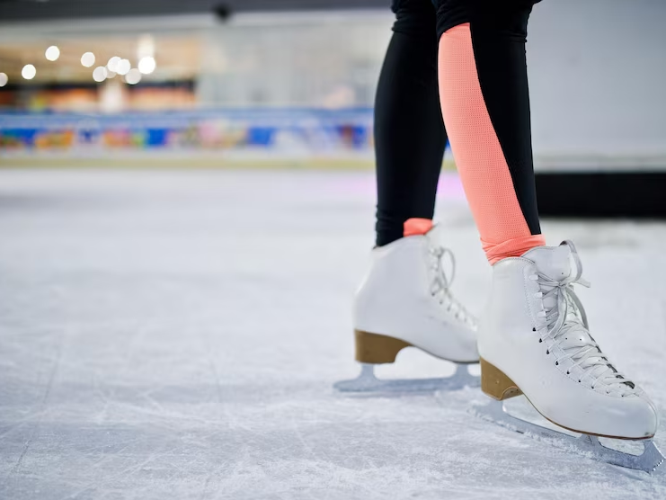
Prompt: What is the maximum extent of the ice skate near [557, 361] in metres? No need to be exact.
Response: 0.3 m.

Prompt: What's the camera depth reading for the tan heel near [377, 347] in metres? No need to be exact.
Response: 1.7 m.

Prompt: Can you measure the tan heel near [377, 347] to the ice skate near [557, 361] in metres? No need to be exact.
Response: 0.4 m.

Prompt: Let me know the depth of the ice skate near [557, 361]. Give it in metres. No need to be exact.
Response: 1.5 m.

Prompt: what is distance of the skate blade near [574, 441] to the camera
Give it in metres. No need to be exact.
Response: 1.4 m.

